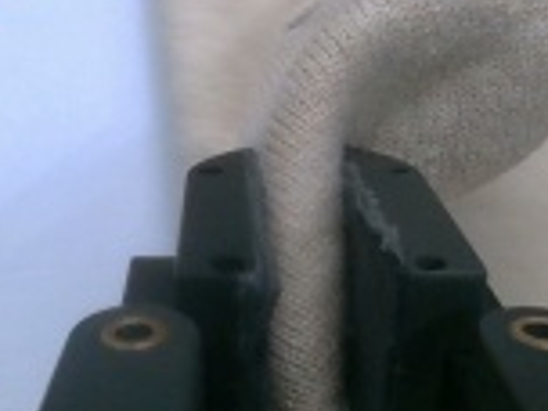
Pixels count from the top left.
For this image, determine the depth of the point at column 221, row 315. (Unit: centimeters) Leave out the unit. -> 8.6
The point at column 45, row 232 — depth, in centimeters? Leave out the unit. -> 19.0
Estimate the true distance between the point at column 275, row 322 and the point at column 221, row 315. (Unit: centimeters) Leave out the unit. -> 1.6
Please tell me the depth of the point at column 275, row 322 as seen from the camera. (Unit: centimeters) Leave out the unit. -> 10.1
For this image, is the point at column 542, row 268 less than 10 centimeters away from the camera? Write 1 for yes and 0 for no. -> 0
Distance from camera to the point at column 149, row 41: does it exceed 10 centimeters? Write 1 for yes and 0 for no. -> 1
